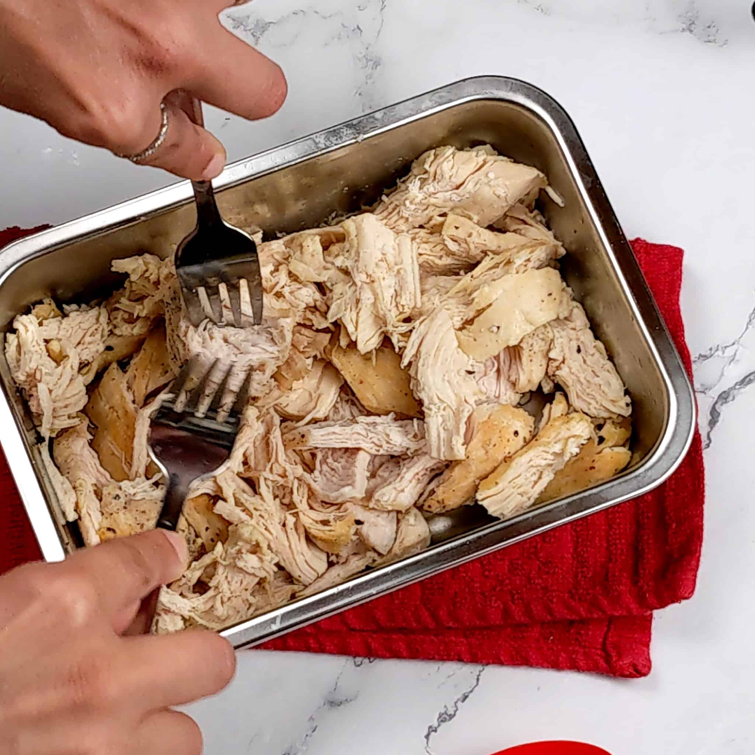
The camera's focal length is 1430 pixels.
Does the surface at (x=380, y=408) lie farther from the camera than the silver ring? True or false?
True
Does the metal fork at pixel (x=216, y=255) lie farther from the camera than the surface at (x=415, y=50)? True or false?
False
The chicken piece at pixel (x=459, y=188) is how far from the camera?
Depth: 20.3 inches.
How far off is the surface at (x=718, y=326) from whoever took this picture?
Looks like 22.0 inches.
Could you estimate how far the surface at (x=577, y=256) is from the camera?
That's 20.5 inches.
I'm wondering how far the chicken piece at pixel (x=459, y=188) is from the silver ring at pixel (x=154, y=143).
5.9 inches or so.
